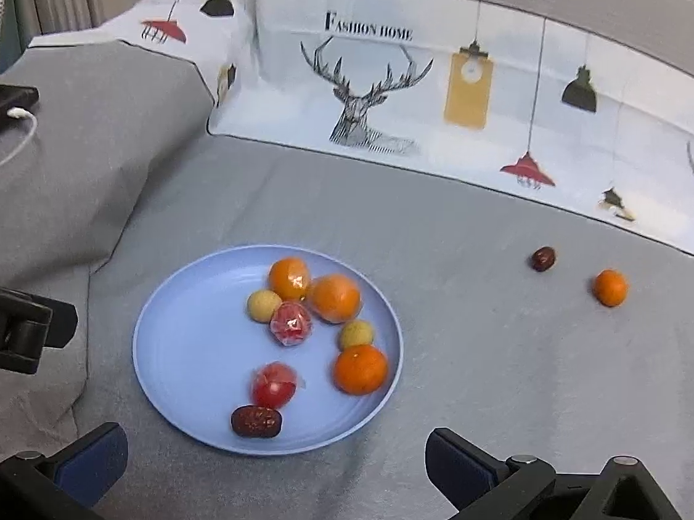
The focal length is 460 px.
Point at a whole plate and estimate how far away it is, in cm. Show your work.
Position in the image: (189, 350)
Endpoints: (132, 350), (402, 350)
Apparent size = 402 − 132 = 270 px
True size ≈ 19.7 cm
Distance = focal length × true size / apparent size = 460 × 19.7 / 270 = 33.6 cm
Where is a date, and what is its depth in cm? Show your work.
Position in the image: (255, 422)
Endpoints: (230, 421), (281, 423)
Apparent size = √((281 − 230)² + (423 − 421)²) = 51 px
True size ≈ 3.4 cm
Distance = focal length × true size / apparent size = 460 × 3.4 / 51 = 30.7 cm
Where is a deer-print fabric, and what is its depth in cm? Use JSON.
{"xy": [403, 88], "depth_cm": 58.6}
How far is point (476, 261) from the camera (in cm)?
42.9
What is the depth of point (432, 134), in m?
0.581
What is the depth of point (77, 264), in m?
0.387
